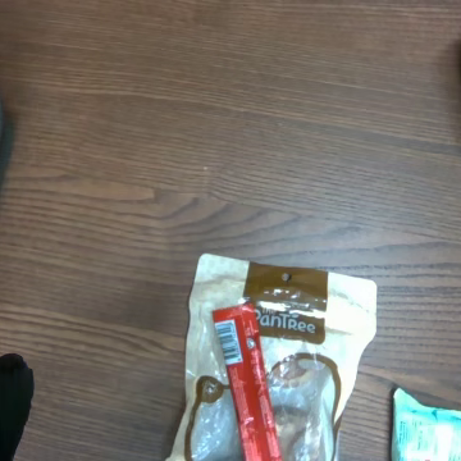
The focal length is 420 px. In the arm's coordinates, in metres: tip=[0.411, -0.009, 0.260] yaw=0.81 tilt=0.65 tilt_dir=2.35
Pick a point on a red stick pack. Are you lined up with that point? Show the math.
Red stick pack: pixel (236, 320)
Spot straight below the gripper: (234, 334)
Error right in the picture: about 0.001 m
Error up in the picture: about 0.011 m
Picture right, in the arm's axes = (cos(yaw), sin(yaw)) = (cos(0.81), sin(0.81)) = (0.689, 0.724)
Picture up, in the arm's axes = (-sin(yaw), cos(yaw)) = (-0.724, 0.689)
Move = error right * picture right + error up * picture up = 0.001 * (0.689, 0.724) + 0.011 * (-0.724, 0.689) = (-0.007, 0.008) m
New position = tip + move = (0.411, -0.009) + (-0.007, 0.008) = (0.404, -0.001) m
Length of the move = sqrt((-0.007)^2 + 0.008^2) = 0.011 m
Lined up (within 0.02 m)? 0.011 < 0.02, so yes
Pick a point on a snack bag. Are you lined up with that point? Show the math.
Snack bag: pixel (315, 305)
Spot straight below the gripper: (234, 334)
Error right in the picture: about 0.066 m
Error up in the picture: about 0.023 m
Picture right, in the arm's axes = (cos(yaw), sin(yaw)) = (cos(0.81), sin(0.81)) = (0.689, 0.724)
Picture up, in the arm's axes = (-sin(yaw), cos(yaw)) = (-0.724, 0.689)
Move = error right * picture right + error up * picture up = 0.066 * (0.689, 0.724) + 0.023 * (-0.724, 0.689) = (0.029, 0.064) m
New position = tip + move = (0.411, -0.009) + (0.029, 0.064) = (0.440, 0.055) m
Length of the move = sqrt(0.029^2 + 0.064^2) = 0.070 m
Lined up (within 0.02 m)? 0.070 >= 0.02, so no
